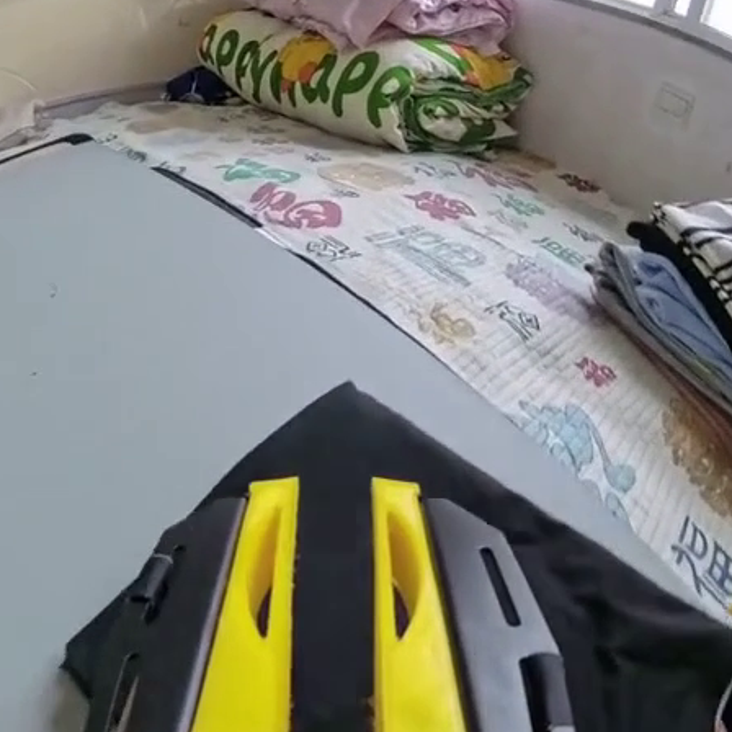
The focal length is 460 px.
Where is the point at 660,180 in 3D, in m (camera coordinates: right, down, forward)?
(0.882, -0.603, 1.212)

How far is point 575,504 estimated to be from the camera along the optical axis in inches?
14.44

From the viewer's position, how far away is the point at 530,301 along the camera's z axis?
64.8 centimetres

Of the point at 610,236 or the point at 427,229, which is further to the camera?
the point at 610,236

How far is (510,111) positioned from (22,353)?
1543 mm

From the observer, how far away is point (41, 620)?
8.67 inches

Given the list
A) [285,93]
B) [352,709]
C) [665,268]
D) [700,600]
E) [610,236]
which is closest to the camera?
[352,709]

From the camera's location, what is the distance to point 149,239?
24.13 inches

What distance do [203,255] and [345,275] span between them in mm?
188

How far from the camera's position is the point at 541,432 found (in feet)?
1.449

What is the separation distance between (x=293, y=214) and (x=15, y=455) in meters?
0.561

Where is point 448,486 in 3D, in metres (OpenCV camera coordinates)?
(0.064, 0.090, 0.341)

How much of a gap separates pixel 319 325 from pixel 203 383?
0.143 metres

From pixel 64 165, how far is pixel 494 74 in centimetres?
121.2

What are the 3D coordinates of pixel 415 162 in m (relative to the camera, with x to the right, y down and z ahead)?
(0.133, -0.539, 1.177)

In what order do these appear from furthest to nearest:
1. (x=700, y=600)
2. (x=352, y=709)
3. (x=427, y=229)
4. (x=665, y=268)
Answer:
(x=427, y=229) > (x=665, y=268) > (x=700, y=600) > (x=352, y=709)

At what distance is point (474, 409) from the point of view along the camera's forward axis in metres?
0.434

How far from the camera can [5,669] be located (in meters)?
0.189

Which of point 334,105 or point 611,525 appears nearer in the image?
point 611,525

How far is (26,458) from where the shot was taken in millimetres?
314

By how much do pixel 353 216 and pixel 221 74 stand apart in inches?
48.42

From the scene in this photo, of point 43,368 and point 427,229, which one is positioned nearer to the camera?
point 43,368

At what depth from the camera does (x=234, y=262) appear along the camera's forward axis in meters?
0.575
